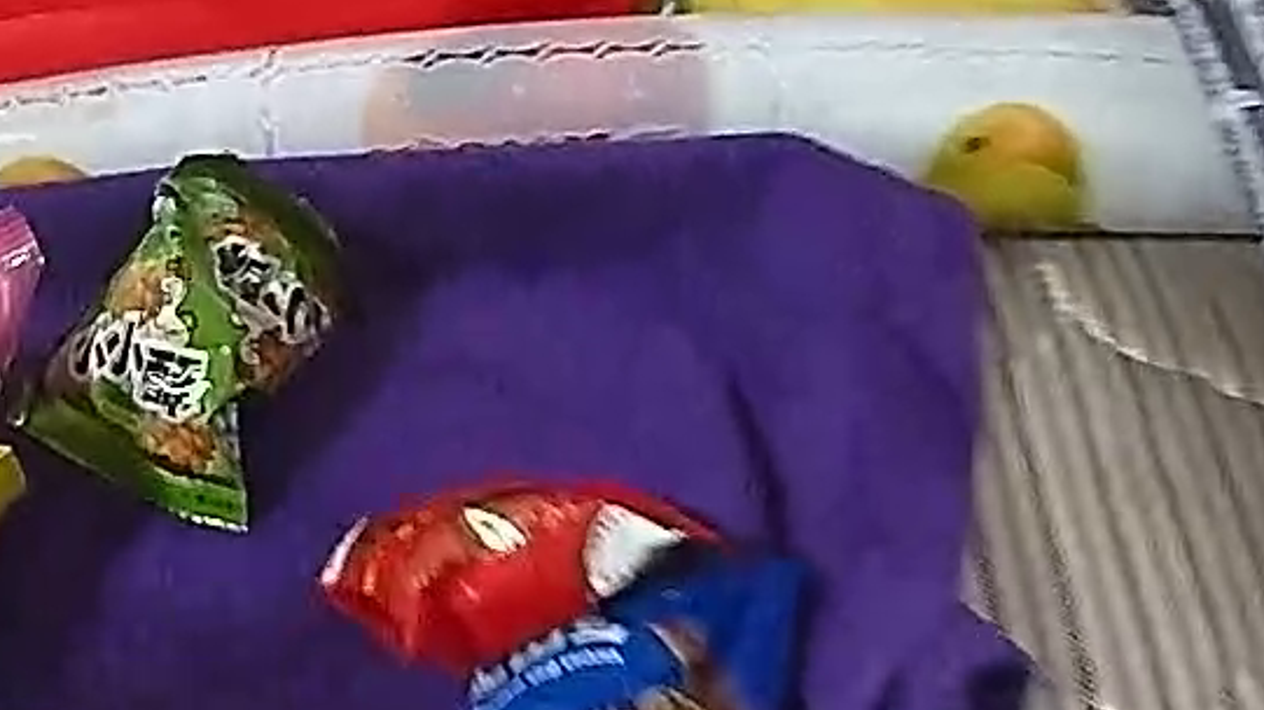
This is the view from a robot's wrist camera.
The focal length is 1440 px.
- Is the red snack packet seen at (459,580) too wide for a 0.052 metres grip?
A: Yes B: No
- B
- With respect to the blue pouch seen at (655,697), is the red snack packet on the right or the left as seen in the photo?
A: right B: left
- B
- In the image, should the blue pouch move up or down to reach the red snack packet?
A: up B: down
- A
